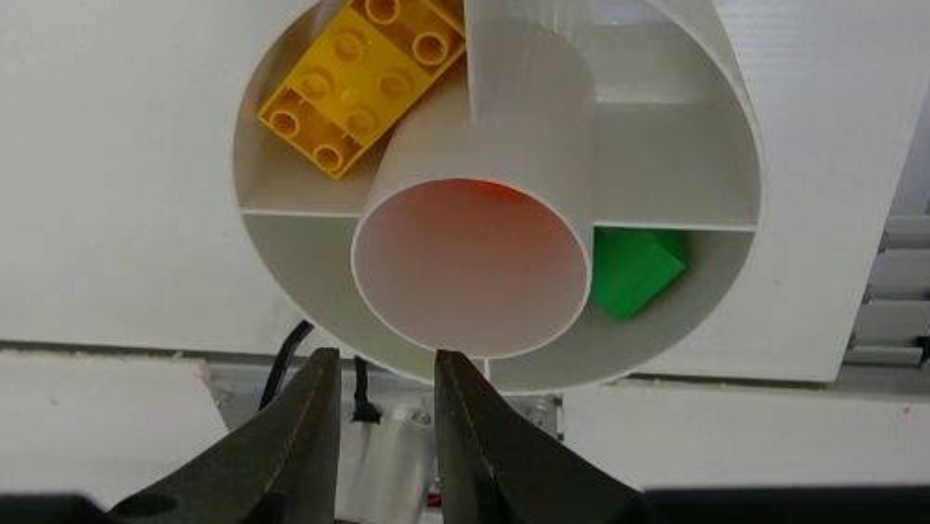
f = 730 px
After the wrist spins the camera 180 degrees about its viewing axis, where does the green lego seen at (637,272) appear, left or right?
left
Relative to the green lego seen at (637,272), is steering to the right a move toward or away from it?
toward
